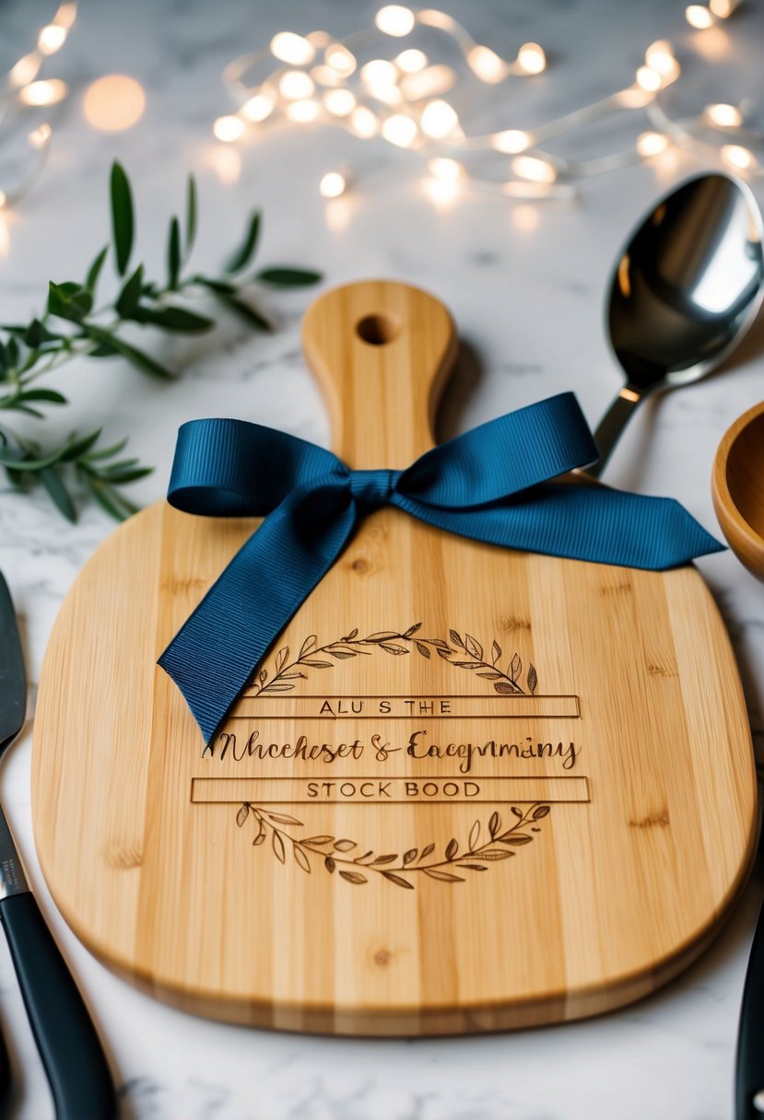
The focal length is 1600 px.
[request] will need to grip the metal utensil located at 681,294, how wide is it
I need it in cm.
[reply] I'd estimate 5.2 cm.
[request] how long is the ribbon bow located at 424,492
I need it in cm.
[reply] Around 16.2 cm, longest side.
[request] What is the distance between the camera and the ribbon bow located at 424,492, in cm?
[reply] About 50.5 cm from the camera.
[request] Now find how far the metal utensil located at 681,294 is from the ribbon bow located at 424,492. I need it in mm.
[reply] About 132 mm.
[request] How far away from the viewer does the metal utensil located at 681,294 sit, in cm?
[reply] About 56.5 cm.
